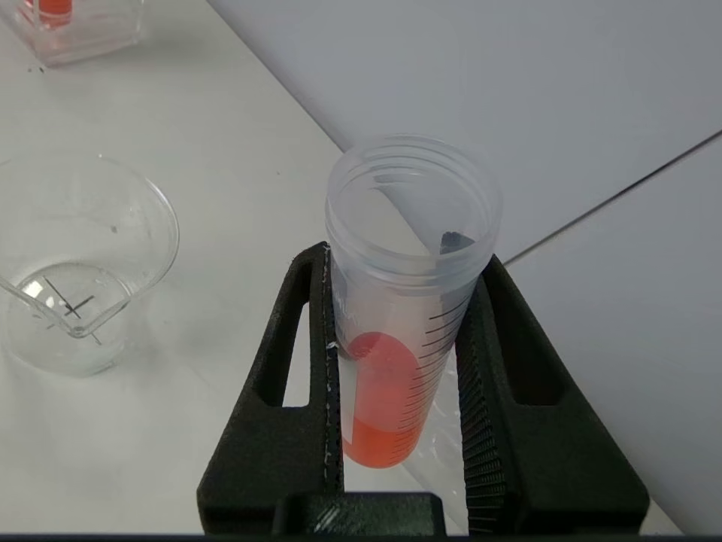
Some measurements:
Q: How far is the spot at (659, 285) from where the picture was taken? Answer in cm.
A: ~37.0cm.
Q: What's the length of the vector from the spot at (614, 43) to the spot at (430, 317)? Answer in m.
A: ~0.288m.
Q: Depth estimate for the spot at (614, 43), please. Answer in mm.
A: ~303mm.
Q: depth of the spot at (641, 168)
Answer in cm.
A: ~33.3cm.
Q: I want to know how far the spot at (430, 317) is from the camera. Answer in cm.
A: ~10.2cm.
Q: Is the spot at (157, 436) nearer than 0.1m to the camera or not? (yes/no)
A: No.
